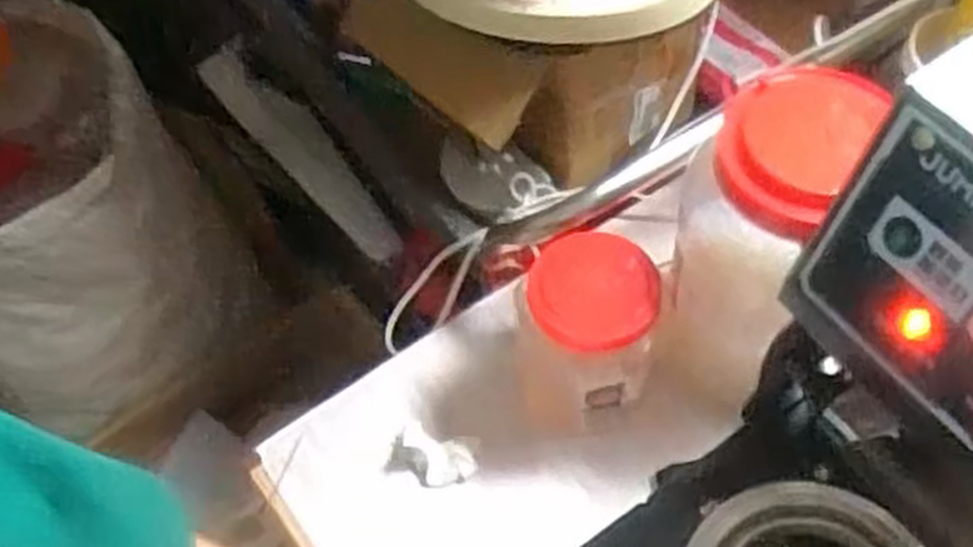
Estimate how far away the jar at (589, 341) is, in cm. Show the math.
Endpoints: (584, 230), (584, 428)
Real span ≈ 14.1 cm
Span in pixels = 428 − 230 = 198 px
Focal length ≈ 1000 px
Distance = focal length × real span ÷ span in pixels = 1000 × 14.1 ÷ 198 = 71.2 cm
